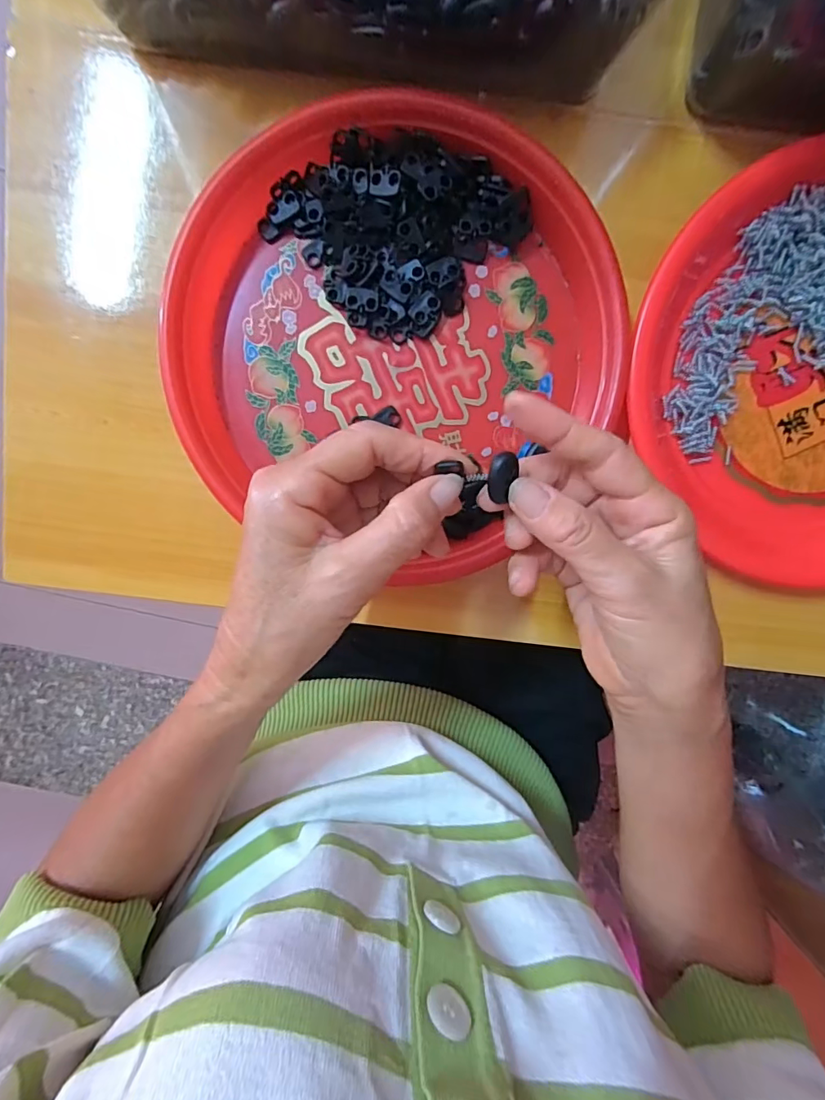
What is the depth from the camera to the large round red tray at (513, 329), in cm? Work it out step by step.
Opposite edges: (158, 322), (631, 322)
Actual size across the line of sight ~ 25.8 cm
Apparent size = 631 - 158 = 473 px
Focal length ~ 500 px
Depth = focal length * actual size / apparent size = 500 * 25.8 / 473 = 27.3 cm
